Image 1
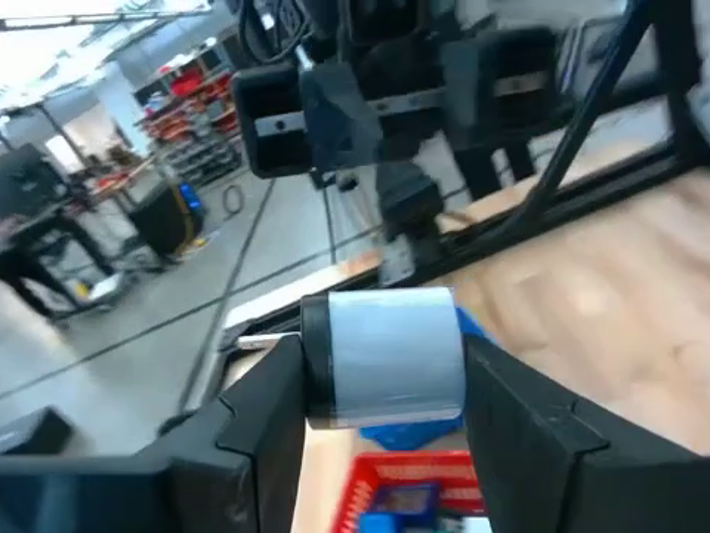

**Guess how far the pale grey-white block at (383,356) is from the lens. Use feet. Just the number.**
0.3

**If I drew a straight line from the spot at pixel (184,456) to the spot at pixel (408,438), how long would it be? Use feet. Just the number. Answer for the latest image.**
1.4

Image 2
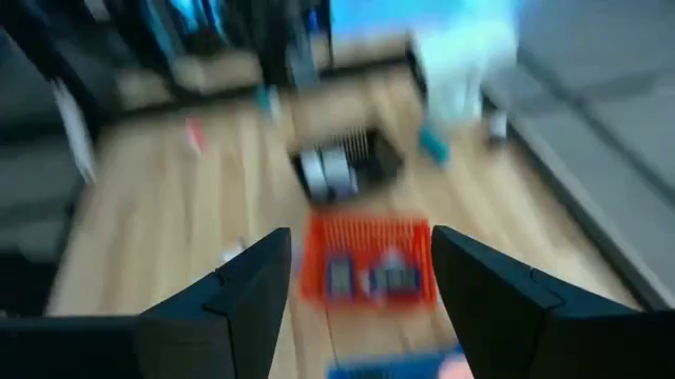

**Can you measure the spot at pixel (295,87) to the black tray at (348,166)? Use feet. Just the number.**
0.9

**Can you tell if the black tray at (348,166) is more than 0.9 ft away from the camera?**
Yes.

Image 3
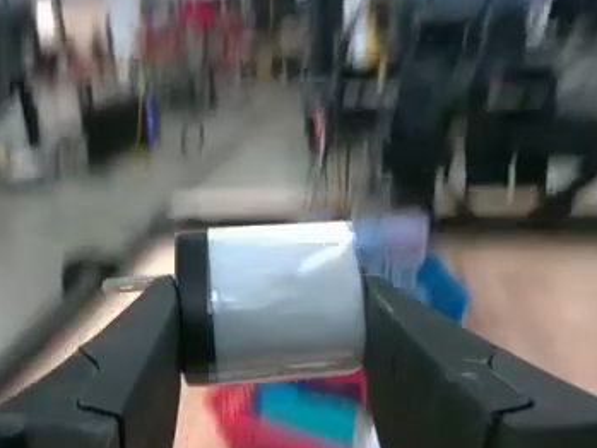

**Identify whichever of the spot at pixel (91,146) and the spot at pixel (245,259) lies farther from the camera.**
spot at pixel (91,146)

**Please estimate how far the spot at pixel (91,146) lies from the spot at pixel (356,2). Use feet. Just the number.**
11.8

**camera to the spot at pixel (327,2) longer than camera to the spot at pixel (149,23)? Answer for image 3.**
No.

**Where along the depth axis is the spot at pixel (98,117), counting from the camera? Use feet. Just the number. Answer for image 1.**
15.7

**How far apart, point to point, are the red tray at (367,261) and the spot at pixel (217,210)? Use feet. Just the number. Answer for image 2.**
0.8

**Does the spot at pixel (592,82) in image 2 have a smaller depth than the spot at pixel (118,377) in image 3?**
No.

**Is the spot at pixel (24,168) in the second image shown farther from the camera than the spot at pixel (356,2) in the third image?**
No.

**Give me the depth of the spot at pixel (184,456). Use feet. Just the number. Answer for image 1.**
0.2

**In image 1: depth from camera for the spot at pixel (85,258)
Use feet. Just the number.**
13.9

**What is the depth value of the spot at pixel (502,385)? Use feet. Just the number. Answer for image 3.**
0.2

